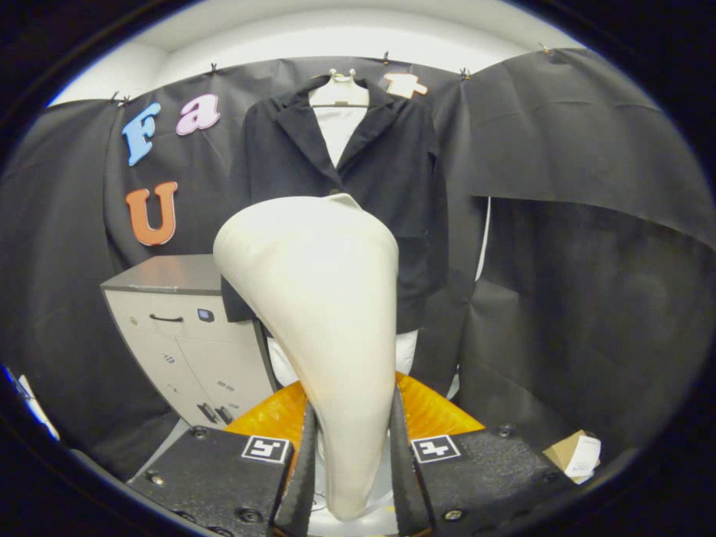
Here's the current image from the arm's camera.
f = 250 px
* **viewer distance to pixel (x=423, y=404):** 98 mm
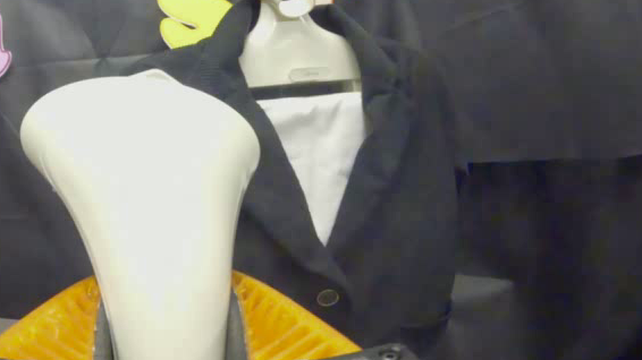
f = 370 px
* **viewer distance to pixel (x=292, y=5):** 359 mm
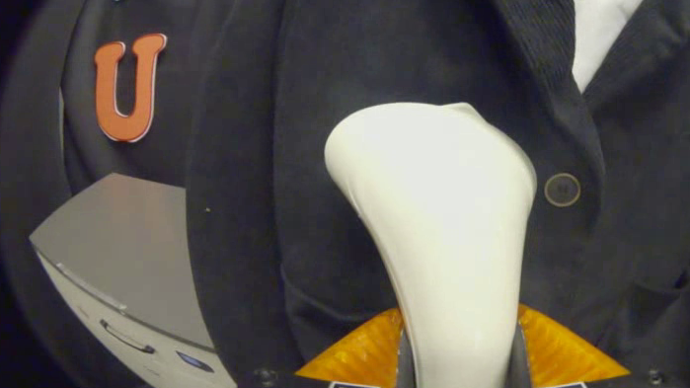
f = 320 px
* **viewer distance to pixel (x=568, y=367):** 70 mm
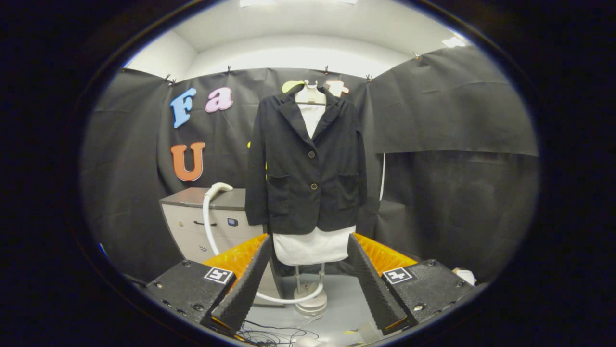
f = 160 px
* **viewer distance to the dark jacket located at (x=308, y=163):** 553 mm
